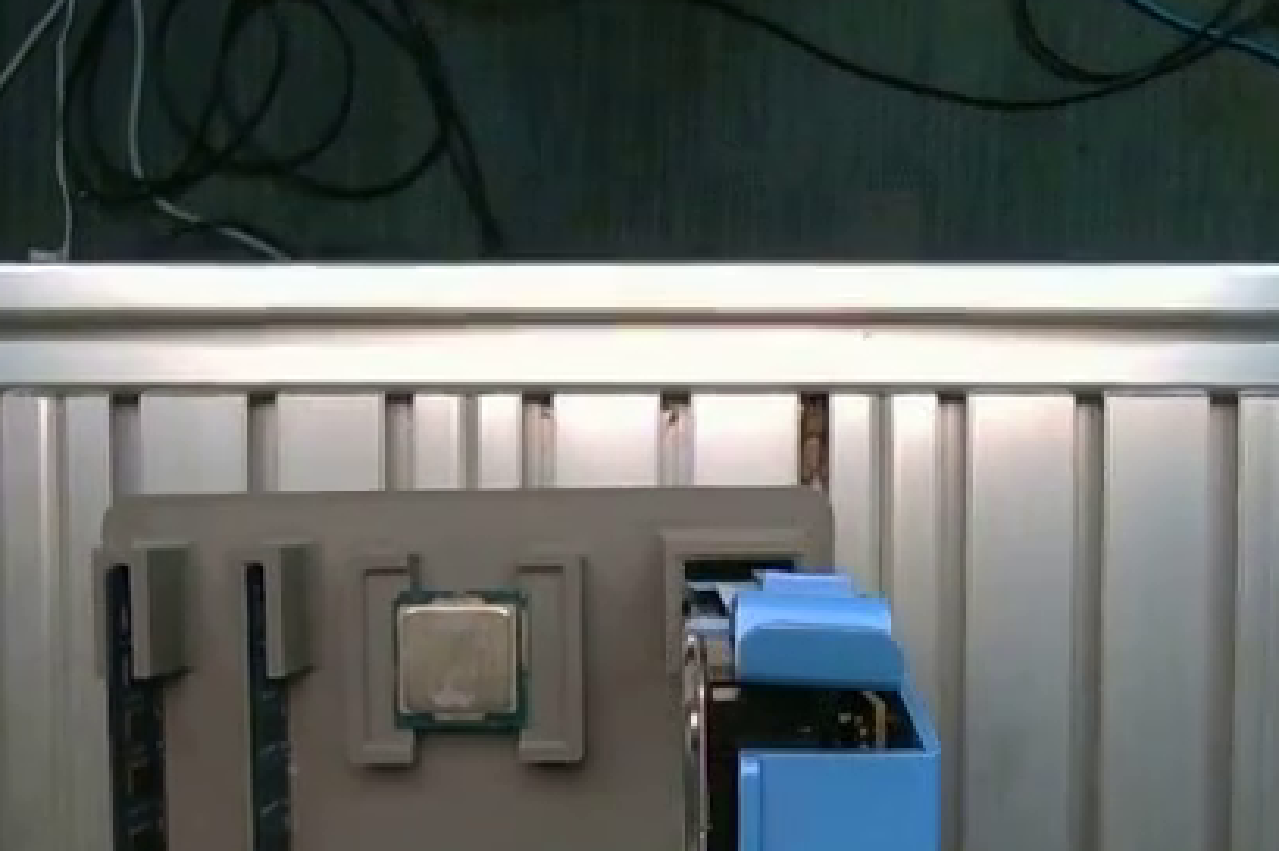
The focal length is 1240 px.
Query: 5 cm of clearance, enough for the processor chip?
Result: yes
